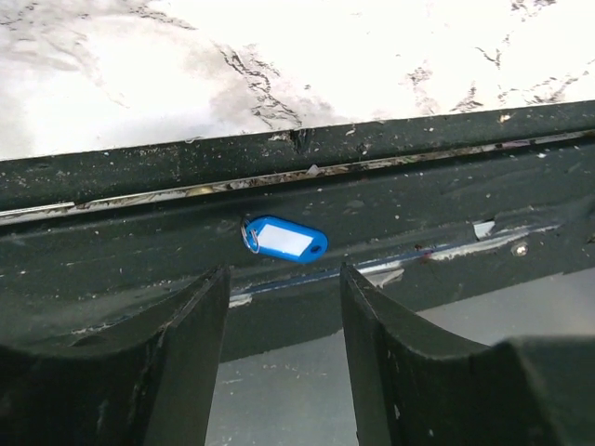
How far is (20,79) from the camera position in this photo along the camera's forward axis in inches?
4.49

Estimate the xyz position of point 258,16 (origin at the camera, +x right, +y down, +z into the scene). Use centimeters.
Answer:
(-1.4, -7.2, 12.3)

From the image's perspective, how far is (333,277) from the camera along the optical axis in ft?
0.713

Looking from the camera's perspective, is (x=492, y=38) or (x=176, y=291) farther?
(x=176, y=291)

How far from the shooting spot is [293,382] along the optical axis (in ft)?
0.931

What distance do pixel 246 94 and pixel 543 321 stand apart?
37.4 centimetres

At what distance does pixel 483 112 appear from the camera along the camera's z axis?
183 millimetres

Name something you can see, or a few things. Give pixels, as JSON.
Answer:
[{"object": "white label window", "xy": [284, 239]}]

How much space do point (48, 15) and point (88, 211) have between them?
7.6 cm

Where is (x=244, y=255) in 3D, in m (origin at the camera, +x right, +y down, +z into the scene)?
(-0.029, 0.015, 0.190)

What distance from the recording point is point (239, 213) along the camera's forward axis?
17.3 centimetres

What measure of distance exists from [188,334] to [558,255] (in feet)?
0.993

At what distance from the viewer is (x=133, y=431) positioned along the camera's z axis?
6.7 centimetres

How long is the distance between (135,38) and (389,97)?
10.0cm

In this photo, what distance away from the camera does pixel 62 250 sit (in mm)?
156

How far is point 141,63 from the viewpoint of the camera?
12.1 cm

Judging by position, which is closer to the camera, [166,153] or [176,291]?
[166,153]

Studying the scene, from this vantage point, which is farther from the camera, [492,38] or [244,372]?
[244,372]
